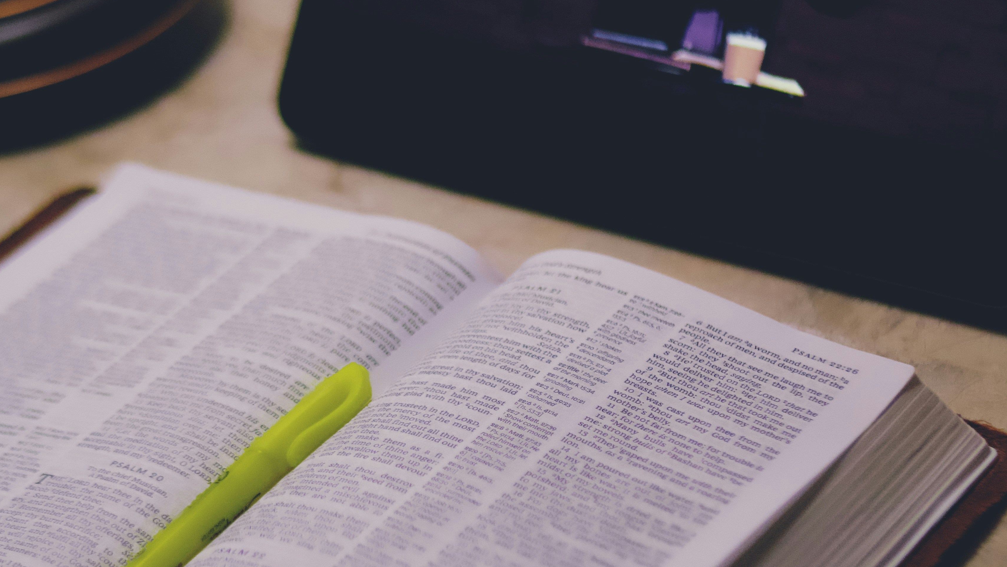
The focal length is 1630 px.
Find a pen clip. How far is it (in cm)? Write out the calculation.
Location: (318, 415)
Opposite edges: (273, 455), (367, 374)
Span in the image = sqrt((367 - 273)^2 + (455 - 374)^2) = 124 px
Real span ≈ 3.2 cm
Depth = focal length * real span / span in the image = 1630 * 3.2 / 124 = 42.1 cm
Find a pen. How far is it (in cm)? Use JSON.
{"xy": [210, 512], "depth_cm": 40.4}
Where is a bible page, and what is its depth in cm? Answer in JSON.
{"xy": [500, 529], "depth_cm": 37.1}
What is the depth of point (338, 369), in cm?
44.2
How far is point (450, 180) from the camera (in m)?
0.52
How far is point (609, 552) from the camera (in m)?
0.37
